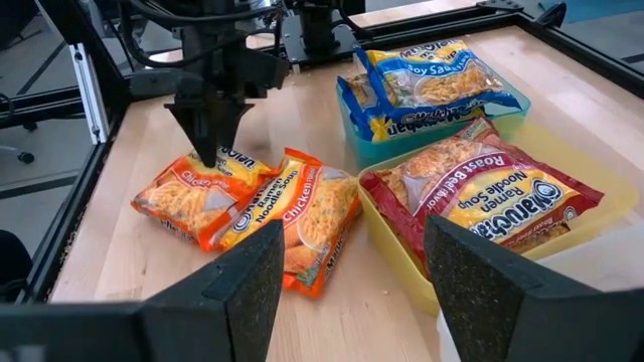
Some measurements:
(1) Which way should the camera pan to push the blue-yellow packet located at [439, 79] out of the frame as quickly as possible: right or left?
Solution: Left
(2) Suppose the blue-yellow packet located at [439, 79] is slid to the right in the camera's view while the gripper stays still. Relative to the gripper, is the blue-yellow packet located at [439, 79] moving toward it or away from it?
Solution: Away from it
